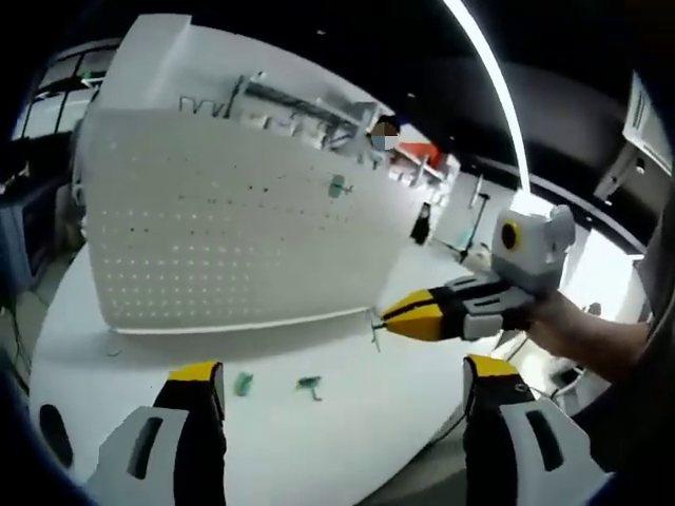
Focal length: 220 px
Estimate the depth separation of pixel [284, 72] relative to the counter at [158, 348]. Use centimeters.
About 173.8 cm.
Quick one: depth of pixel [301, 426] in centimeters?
I'd estimate 26.6 cm.
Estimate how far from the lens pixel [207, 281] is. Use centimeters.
That's 32.9 cm.
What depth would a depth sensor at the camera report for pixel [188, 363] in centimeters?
Pixel [188, 363] sits about 28.3 cm away.
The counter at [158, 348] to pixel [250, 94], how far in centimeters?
It comes to 262.0 cm.
